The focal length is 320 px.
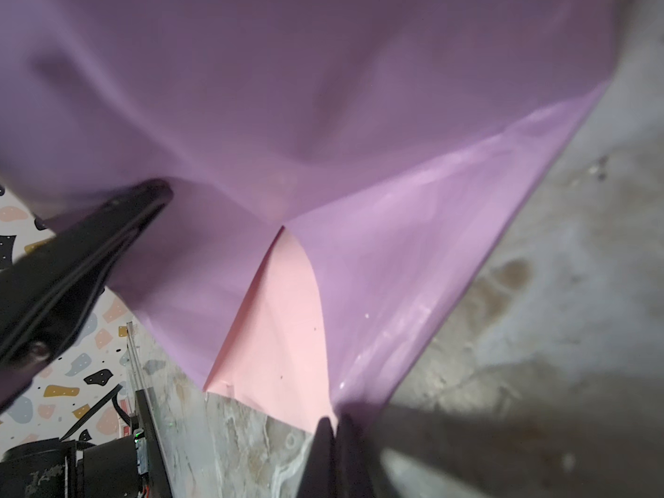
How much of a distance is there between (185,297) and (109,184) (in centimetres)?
5.8

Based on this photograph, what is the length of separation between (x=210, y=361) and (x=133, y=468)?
320 mm

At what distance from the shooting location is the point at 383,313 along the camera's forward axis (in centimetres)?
8.3

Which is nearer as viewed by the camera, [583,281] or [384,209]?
[583,281]

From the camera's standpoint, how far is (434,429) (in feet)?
0.238

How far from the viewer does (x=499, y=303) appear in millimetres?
61

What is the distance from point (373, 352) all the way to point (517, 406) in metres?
0.036

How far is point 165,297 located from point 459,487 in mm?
115

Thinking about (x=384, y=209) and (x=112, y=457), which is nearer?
(x=384, y=209)

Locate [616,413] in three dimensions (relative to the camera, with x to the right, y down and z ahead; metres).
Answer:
(0.044, 0.024, 0.047)

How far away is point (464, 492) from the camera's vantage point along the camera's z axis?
0.067 metres

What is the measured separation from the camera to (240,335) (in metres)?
0.148

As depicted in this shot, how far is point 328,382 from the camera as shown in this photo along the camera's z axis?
10.1 centimetres

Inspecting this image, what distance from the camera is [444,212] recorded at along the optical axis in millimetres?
66

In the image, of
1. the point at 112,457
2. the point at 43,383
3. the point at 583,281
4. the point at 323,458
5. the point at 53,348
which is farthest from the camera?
the point at 43,383

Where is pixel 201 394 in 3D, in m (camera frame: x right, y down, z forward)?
(-0.093, 0.096, 0.223)

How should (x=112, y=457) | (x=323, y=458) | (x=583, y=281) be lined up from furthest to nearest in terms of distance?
(x=112, y=457) → (x=323, y=458) → (x=583, y=281)

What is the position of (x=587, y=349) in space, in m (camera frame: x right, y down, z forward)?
(0.041, 0.015, 0.050)

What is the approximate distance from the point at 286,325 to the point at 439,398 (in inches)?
2.53

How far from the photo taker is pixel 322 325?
103 millimetres

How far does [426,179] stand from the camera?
2.63 inches

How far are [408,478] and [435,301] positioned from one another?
44 mm
